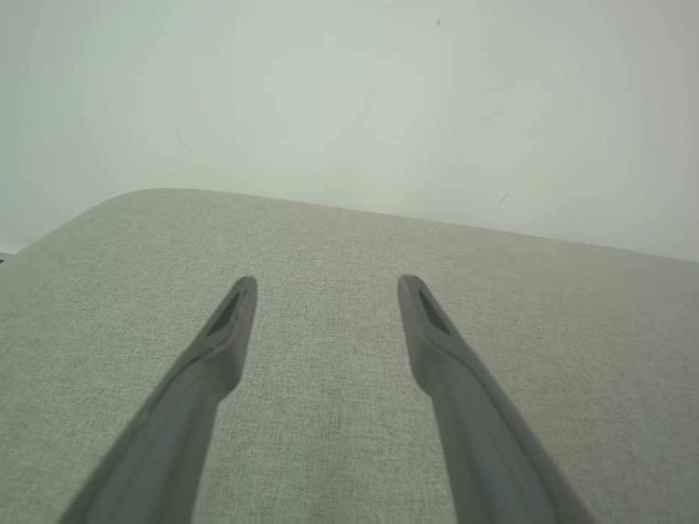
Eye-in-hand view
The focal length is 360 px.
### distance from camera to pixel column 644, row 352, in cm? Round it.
I'd say 29 cm.

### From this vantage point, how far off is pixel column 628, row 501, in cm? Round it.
It's 19 cm away.

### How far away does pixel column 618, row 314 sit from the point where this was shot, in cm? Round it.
Estimated at 33 cm.

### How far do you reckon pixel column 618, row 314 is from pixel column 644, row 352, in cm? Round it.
Best guess: 5 cm.

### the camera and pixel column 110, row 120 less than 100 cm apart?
yes

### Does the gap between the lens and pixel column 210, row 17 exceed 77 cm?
no

